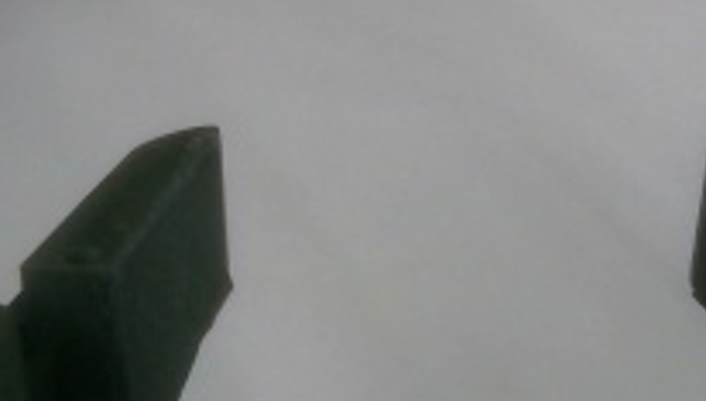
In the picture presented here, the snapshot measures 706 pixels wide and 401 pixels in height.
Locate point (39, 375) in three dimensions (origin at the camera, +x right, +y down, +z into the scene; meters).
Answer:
(-0.030, 0.016, 0.075)

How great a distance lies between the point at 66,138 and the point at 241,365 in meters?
0.119

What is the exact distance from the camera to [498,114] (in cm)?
30.7

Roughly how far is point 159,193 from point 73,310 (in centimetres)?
1.7

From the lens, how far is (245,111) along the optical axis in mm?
305

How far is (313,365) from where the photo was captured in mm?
244

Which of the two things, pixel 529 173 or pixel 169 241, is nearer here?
pixel 169 241

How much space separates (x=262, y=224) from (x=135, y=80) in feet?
0.301

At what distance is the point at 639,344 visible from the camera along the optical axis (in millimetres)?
248

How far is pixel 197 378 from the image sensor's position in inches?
9.46

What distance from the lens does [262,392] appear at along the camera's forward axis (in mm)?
238

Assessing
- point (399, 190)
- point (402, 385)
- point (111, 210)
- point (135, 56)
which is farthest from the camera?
point (135, 56)

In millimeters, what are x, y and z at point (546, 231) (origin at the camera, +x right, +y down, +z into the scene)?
(72, 11, 273)

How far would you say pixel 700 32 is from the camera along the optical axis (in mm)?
339

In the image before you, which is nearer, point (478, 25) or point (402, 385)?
point (402, 385)

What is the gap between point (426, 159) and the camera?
11.51 inches

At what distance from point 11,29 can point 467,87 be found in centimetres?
20.2

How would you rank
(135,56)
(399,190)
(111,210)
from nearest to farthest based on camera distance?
(111,210) < (399,190) < (135,56)

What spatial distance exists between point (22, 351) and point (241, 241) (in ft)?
0.651

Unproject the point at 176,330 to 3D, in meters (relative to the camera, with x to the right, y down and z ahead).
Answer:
(-0.020, 0.015, 0.089)

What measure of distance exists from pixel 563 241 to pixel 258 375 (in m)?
0.117

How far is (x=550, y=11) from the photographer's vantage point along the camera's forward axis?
0.345m

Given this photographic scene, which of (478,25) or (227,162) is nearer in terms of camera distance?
(227,162)
